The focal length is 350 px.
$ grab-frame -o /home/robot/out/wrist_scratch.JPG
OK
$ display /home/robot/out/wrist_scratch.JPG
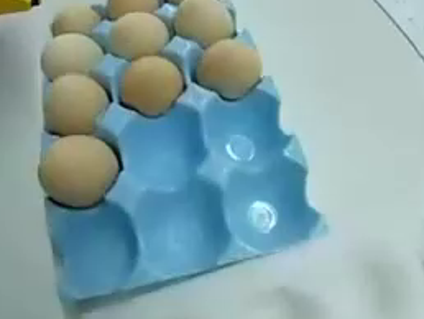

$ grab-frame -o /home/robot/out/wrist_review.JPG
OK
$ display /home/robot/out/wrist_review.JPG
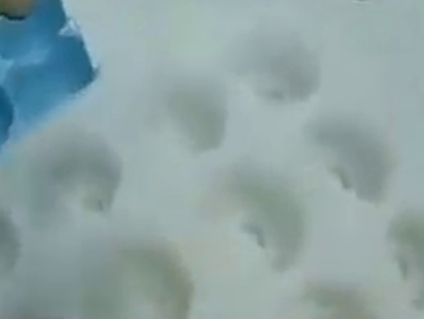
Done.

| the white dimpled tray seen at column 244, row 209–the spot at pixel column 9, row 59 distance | 15 cm |
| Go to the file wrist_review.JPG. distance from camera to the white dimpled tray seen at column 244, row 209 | 13 cm |
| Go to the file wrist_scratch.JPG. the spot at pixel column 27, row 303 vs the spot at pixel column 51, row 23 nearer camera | the spot at pixel column 27, row 303 |
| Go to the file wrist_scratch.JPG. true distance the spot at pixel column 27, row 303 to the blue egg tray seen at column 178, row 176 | 13 cm |
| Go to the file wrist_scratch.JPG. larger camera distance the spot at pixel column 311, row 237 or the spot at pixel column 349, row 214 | the spot at pixel column 349, row 214 |
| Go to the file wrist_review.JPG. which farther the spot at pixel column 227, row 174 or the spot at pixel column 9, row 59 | the spot at pixel column 9, row 59 |
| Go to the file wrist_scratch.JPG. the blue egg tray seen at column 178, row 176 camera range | 19 cm |
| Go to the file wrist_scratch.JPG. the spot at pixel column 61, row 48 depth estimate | 22 cm |
